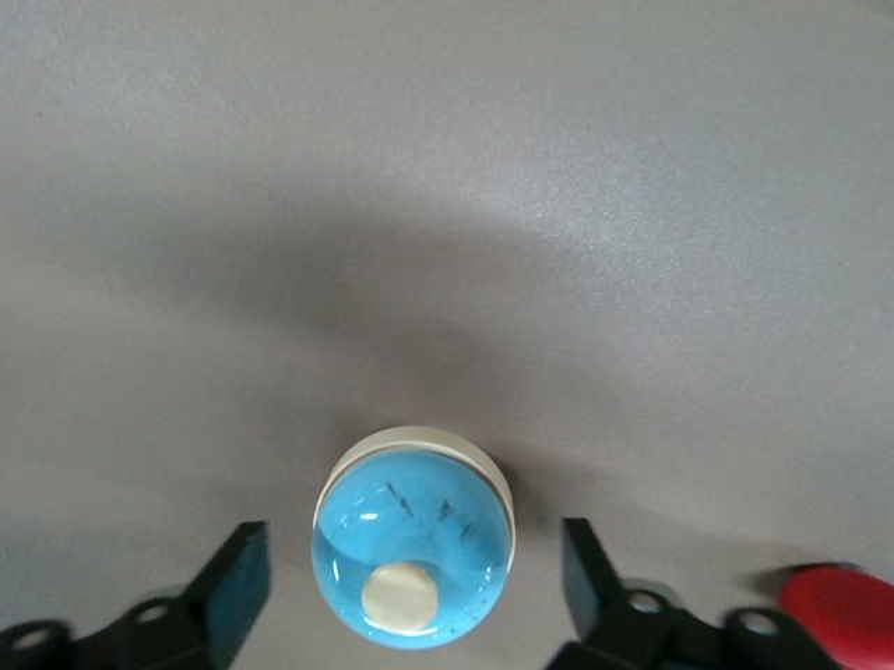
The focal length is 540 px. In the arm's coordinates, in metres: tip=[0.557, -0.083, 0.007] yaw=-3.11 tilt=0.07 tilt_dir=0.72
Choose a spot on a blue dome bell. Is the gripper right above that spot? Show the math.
Blue dome bell: pixel (415, 542)
Spot straight below the gripper: (414, 533)
Gap right in the picture ≈ 0.003 m
Gap up in the picture ≈ 0.011 m
Picture right, in the arm's axes = (cos(yaw), sin(yaw)) = (cos(-3.11), sin(-3.11)) = (-1.000, -0.032)
Picture up, in the arm's axes = (-sin(yaw), cos(yaw)) = (0.032, -1.000)
Move = gap right × picture right + gap up × picture up = 0.003 × (-1.000, -0.032) + 0.011 × (0.032, -1.000) = (-0.003, -0.011) m
New position = tip + move = (0.557, -0.083) + (-0.003, -0.011) = (0.554, -0.094) m
Length of the move = √((-0.003)² + (-0.011)²) = 0.011 m
Lined up (within 0.02 m)? 0.011 < 0.02, so yes
